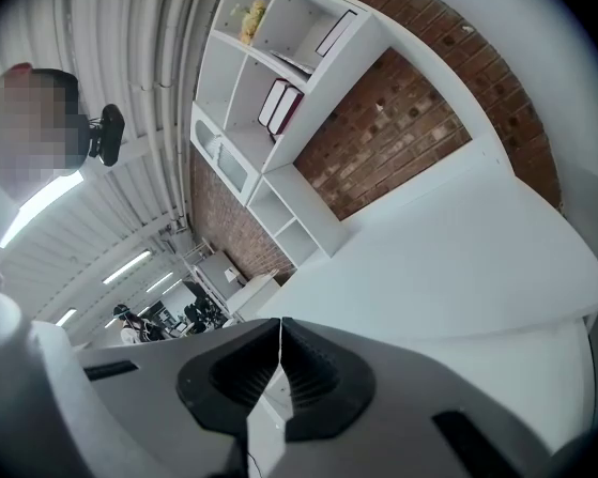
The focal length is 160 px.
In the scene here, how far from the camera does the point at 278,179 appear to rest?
0.745m

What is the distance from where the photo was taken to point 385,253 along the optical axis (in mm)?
494

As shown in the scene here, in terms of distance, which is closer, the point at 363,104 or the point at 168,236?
the point at 363,104

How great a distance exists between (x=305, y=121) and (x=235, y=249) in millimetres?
2155

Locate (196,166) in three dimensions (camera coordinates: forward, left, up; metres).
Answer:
(1.702, 1.284, 0.928)

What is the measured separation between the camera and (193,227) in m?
3.324

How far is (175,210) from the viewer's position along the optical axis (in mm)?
2382

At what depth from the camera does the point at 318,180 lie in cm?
90.6

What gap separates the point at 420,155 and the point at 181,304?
6448mm

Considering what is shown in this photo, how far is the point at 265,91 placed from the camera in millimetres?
613

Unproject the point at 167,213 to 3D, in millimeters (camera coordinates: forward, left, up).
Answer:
(2697, 2703, 532)

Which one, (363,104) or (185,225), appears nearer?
(363,104)

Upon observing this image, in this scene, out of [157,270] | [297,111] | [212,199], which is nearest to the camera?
[297,111]

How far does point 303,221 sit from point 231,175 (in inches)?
19.94

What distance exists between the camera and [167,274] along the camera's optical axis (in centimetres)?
409.8

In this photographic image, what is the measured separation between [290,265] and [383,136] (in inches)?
53.05

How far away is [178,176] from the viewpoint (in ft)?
5.862

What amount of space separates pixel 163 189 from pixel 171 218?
90.1cm

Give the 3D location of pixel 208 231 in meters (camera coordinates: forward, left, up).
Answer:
(2.766, 1.711, 0.141)

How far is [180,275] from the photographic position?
439.2 cm

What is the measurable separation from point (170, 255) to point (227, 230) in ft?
10.815

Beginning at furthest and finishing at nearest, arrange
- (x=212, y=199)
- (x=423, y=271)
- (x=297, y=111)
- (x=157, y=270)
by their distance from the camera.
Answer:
(x=157, y=270) → (x=212, y=199) → (x=297, y=111) → (x=423, y=271)

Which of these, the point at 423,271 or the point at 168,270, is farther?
the point at 168,270
